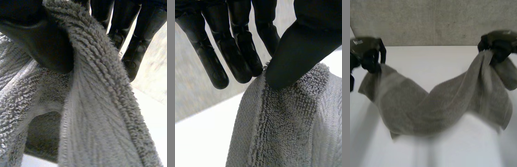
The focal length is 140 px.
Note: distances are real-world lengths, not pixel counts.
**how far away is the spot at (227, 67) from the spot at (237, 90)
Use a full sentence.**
The real-world distance between the spot at (237, 90) and the spot at (227, 67) is approximately 13.5 cm.

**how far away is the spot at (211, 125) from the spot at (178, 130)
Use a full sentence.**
The real-world distance between the spot at (178, 130) and the spot at (211, 125) is approximately 16.7 cm.

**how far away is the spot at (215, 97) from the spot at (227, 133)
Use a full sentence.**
The real-world distance between the spot at (227, 133) and the spot at (215, 97) is approximately 26.7 cm.

